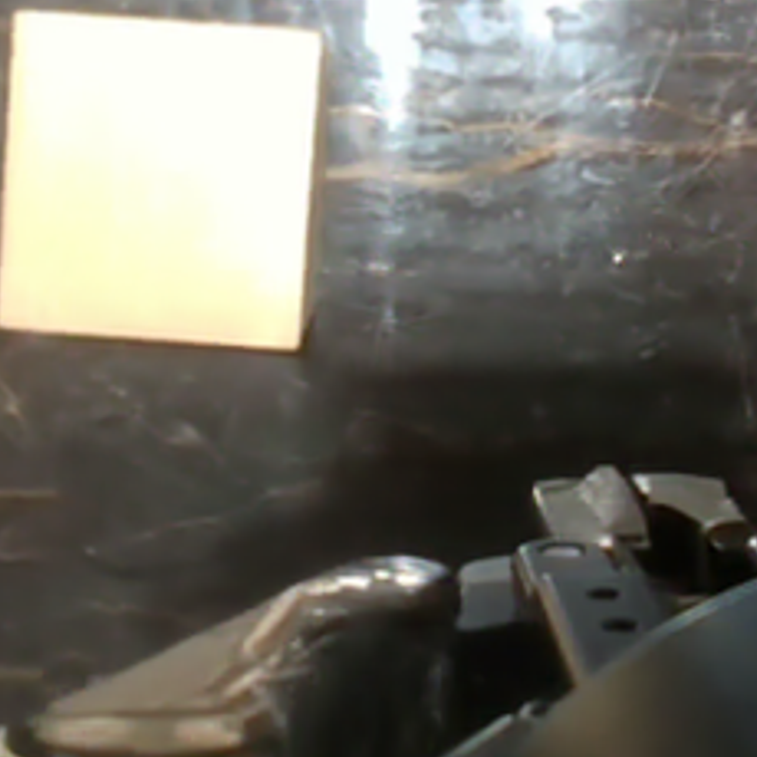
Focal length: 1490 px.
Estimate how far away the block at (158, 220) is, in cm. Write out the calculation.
Actual size ≈ 6.0 cm
Edges: (150, 341), (172, 20)
Size in the image = sqrt((172 - 150)^2 + (341 - 20)^2) = 322 px
Distance from the camera = focal length * actual size / size in the image = 1490 * 6.0 / 322 = 27.8 cm
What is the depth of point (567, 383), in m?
0.337
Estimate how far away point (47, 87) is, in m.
0.278
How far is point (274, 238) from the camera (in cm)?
27.7
